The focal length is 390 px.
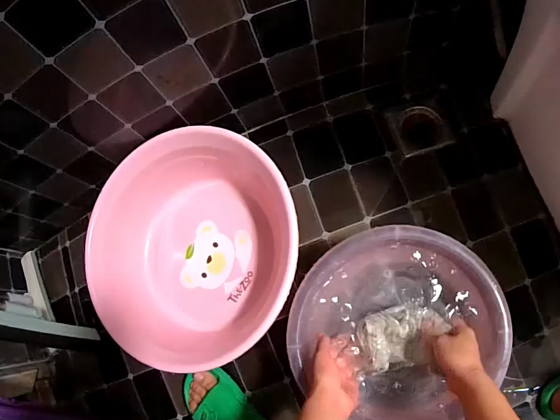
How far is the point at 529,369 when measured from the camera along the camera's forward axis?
1.727 feet

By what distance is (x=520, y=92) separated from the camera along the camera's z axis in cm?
51.8

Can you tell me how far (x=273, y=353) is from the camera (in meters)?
0.625

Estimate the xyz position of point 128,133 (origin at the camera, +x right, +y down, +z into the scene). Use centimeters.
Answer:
(-24.3, -12.1, 57.4)

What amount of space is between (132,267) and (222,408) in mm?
282

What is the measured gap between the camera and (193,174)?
67.4cm

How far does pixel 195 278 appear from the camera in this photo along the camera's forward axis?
660 mm

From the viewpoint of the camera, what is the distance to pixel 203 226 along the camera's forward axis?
2.196 feet

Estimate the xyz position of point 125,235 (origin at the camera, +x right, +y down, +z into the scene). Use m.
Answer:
(-0.275, 0.035, 0.651)

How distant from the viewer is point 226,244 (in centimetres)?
66.9

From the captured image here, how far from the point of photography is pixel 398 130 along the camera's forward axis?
67.5 cm

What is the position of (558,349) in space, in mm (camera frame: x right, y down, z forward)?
(470, 236, 516)

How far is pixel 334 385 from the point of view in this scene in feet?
1.433
